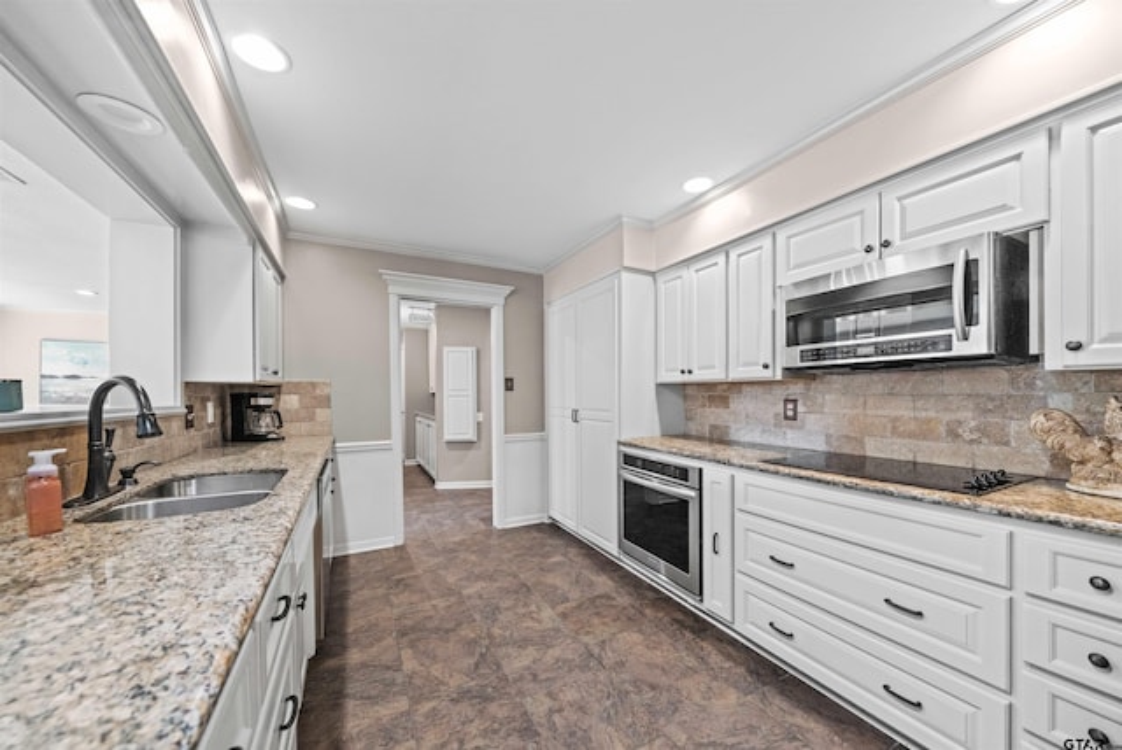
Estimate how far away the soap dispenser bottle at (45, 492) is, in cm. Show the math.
Opposite edges: (45, 449), (43, 536)
Physical size ≈ 21.0 cm
Size in the image = √((45 - 43)² + (536 - 449)²) = 87 px
Focal length ≈ 450 px
Distance = focal length · physical size / size in the image = 450 · 21.0 / 87 = 108.6 cm
